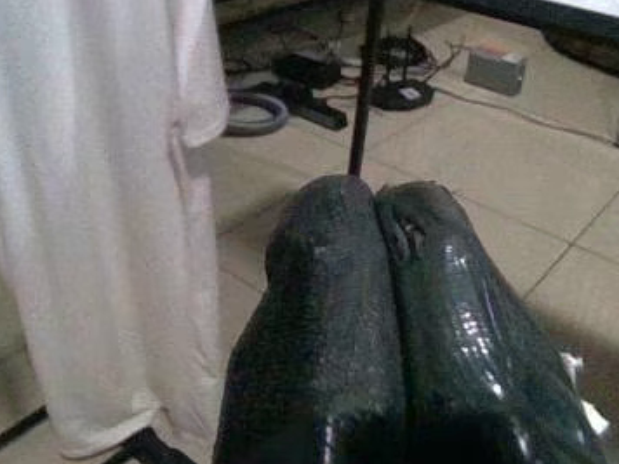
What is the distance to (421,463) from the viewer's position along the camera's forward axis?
66 mm

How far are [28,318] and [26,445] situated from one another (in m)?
0.295

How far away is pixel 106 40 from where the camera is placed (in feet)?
2.154

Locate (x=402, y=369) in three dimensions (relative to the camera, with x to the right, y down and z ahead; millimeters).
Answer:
(8, 12, 66)

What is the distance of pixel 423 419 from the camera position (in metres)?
0.063

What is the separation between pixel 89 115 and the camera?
689 millimetres

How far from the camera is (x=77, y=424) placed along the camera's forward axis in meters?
0.932

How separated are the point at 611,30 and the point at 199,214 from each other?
45.5cm

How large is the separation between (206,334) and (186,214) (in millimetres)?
165

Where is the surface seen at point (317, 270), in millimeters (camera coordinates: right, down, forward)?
(1, 4, 71)

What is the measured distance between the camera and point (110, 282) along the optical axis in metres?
0.817

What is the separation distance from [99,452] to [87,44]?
592 mm

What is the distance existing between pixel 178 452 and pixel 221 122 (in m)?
0.496

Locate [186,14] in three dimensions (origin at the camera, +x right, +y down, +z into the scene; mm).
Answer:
(-113, -201, 642)

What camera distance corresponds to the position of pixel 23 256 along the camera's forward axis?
74.1 centimetres

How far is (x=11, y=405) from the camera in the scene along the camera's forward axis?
105.0 centimetres

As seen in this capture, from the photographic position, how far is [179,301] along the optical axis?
2.722 feet
